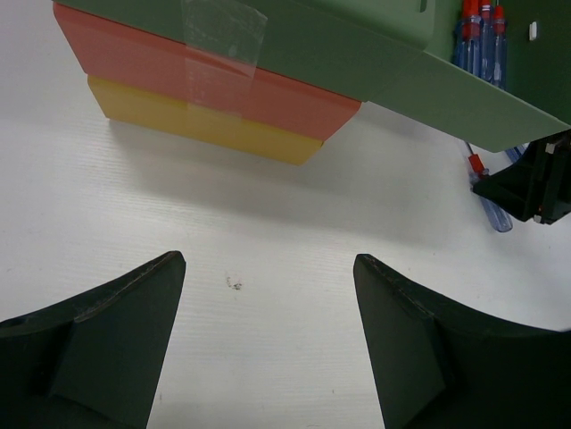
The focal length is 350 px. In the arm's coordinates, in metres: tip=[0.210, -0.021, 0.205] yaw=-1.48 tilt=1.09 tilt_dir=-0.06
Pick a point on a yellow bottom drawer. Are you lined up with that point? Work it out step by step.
Yellow bottom drawer: pixel (123, 103)
Spot straight below the gripper: (219, 274)
Offset right in the image ~ -0.089 m
Offset up in the image ~ 0.136 m
Image right, in the arm's axes = (cos(yaw), sin(yaw)) = (cos(-1.48), sin(-1.48)) = (0.091, -0.996)
Image up, in the arm's axes = (-sin(yaw), cos(yaw)) = (0.996, 0.091)
Move = offset right * image right + offset up * image up = -0.089 * (0.091, -0.996) + 0.136 * (0.996, 0.091) = (0.127, 0.101) m
Goal = tip + move = (0.210, -0.021) + (0.127, 0.101) = (0.337, 0.080) m
Distance to move = sqrt(0.127**2 + 0.101**2) = 0.162 m
Lined up (within 0.02 m)? 0.162 >= 0.02, so no
